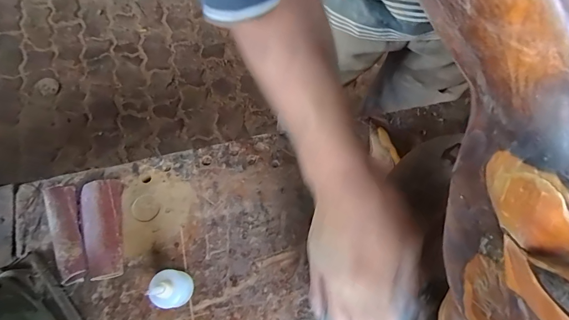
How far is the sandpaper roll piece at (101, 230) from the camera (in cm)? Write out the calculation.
Endpoints: (101, 180), (101, 280)
True size ≈ 12.0 cm
Size in the image = 280 − 180 = 100 px
Focal length ≈ 340 px
Distance from the camera = focal length × true size ÷ size in the image = 340 × 12.0 ÷ 100 = 40.8 cm
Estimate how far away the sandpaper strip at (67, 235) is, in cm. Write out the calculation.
Endpoints: (58, 186), (75, 282)
True size ≈ 11.8 cm
Size in the image = √((75 − 58)² + (282 − 186)²) = 97 px
Distance from the camera = focal length × true size ÷ size in the image = 340 × 11.8 ÷ 97 = 41.4 cm
